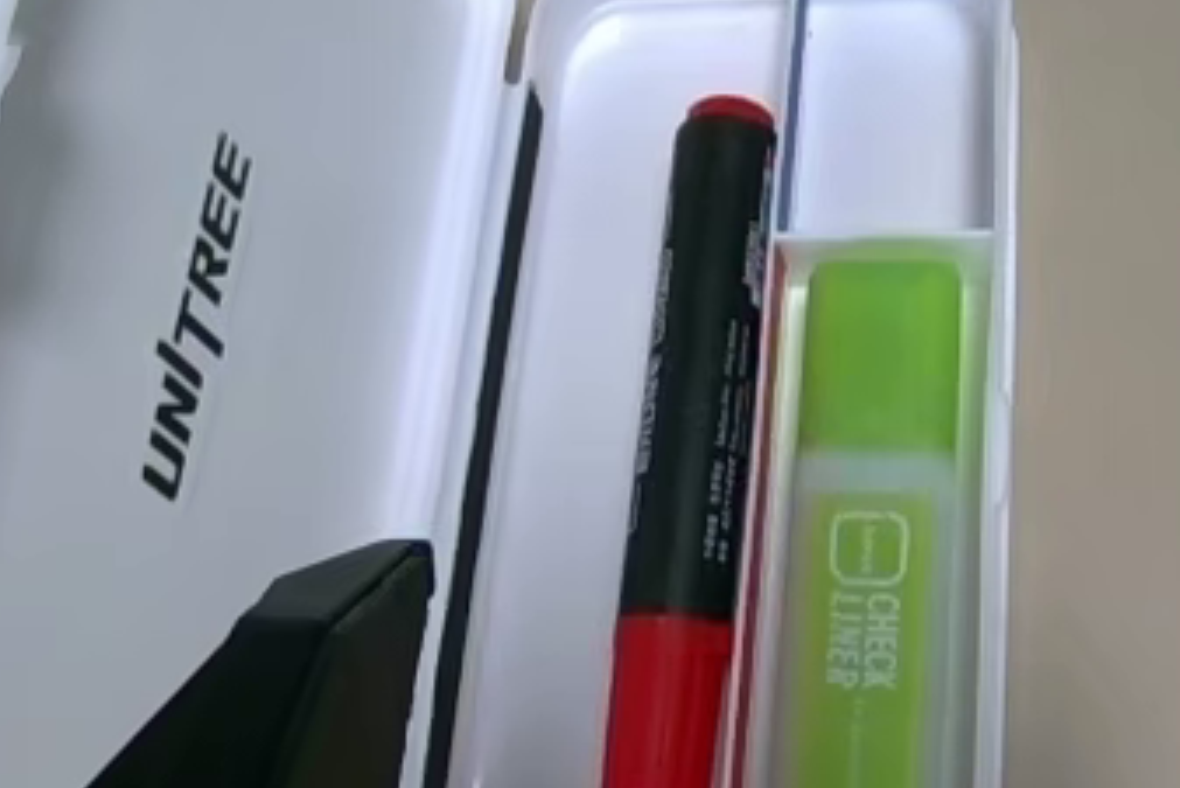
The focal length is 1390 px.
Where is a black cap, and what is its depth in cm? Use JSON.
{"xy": [677, 530], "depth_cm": 21.2}
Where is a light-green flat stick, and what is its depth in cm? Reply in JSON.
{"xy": [870, 583], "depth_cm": 20.7}
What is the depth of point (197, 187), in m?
0.193
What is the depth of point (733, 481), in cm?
21.6
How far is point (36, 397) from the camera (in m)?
0.168
